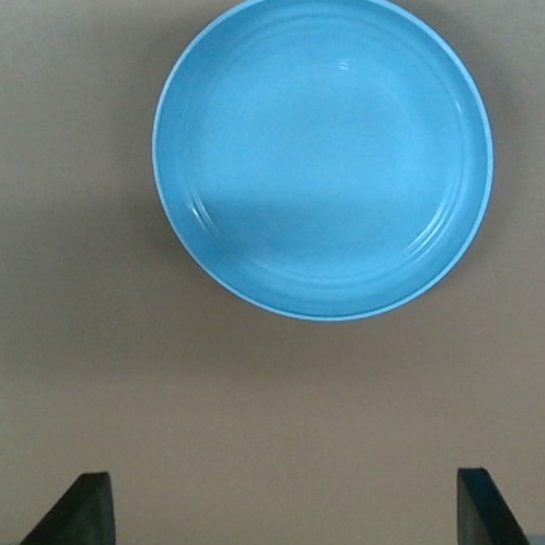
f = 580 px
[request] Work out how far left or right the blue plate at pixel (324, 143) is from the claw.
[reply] 1.2 cm to the right
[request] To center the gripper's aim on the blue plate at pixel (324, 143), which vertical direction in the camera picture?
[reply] Up
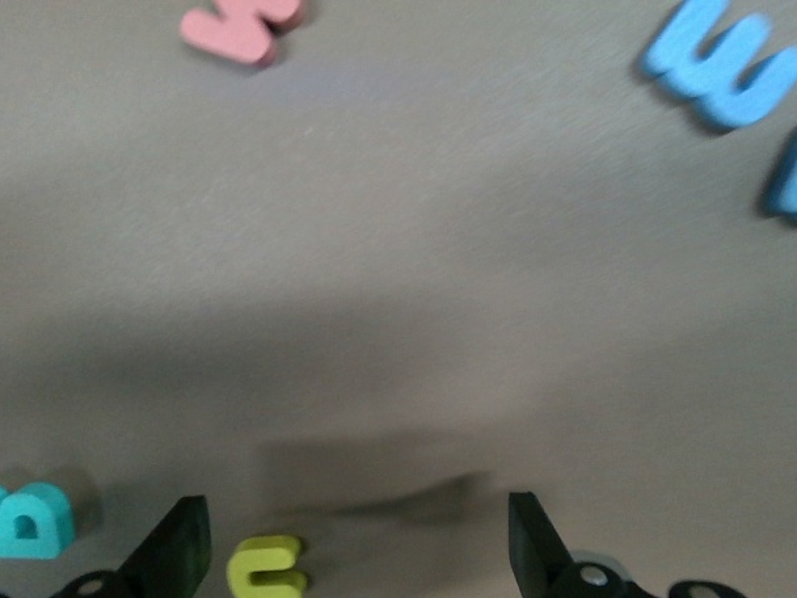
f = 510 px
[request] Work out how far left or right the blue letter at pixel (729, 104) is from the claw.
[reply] 10.3 cm to the right
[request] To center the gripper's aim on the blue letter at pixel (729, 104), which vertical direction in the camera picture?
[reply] Up
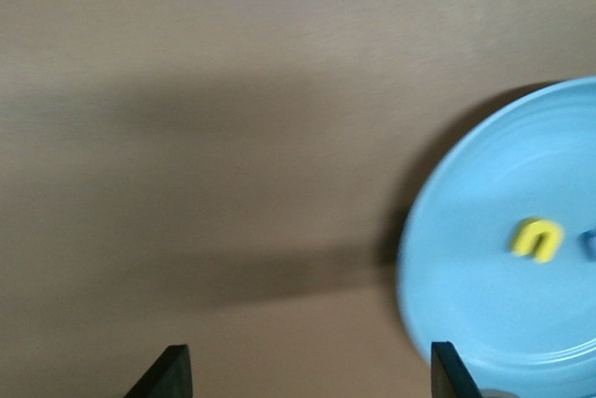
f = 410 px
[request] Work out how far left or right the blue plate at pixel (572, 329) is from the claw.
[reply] 16.0 cm to the right
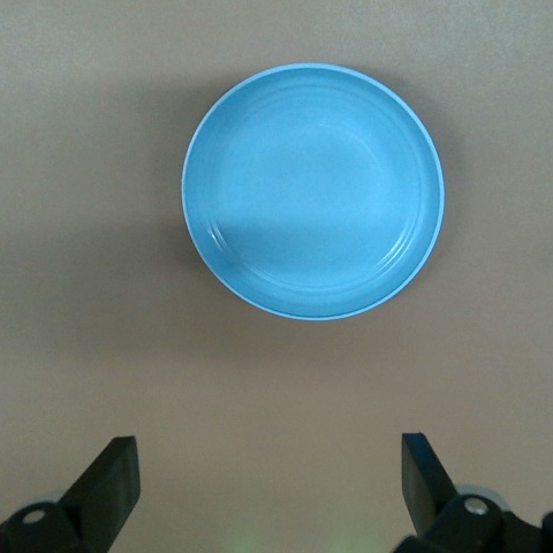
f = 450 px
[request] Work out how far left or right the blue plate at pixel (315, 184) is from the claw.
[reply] 2.4 cm to the right
